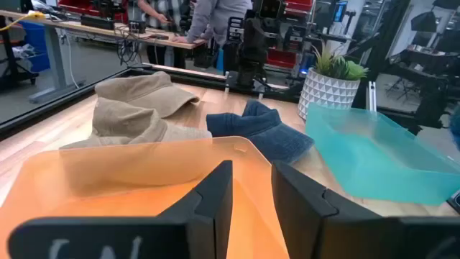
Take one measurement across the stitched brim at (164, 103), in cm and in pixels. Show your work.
Actual size ≈ 6.5 cm
Endpoints: (159, 89), (169, 115)
Size in the image = √((169 - 159)² + (115 - 89)²) = 28 px
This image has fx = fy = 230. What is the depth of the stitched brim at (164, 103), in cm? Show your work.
Depth = focal length × actual size / size in the image = 230 × 6.5 / 28 = 53.4 cm
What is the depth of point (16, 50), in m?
2.603
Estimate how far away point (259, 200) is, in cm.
31.1
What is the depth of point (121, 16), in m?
2.717
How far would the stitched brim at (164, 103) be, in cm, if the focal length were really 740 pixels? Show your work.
Depth = focal length × actual size / size in the image = 740 × 6.5 / 28 = 171.8 cm
